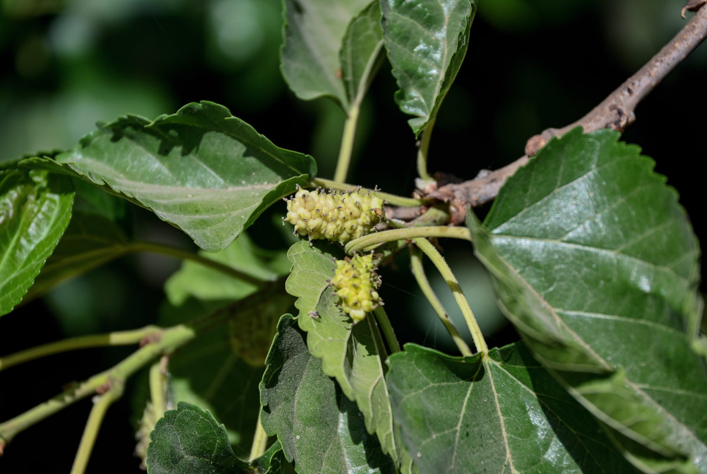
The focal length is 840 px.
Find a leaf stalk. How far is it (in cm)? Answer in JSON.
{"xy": [405, 234], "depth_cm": 15.8}
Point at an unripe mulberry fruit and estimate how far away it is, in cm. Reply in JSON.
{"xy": [334, 214], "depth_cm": 15.8}
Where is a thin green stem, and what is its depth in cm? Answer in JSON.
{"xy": [196, 259], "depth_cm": 20.2}
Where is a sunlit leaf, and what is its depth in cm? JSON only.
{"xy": [189, 169], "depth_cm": 17.5}
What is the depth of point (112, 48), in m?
0.26
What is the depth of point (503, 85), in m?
0.27
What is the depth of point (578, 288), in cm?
14.2
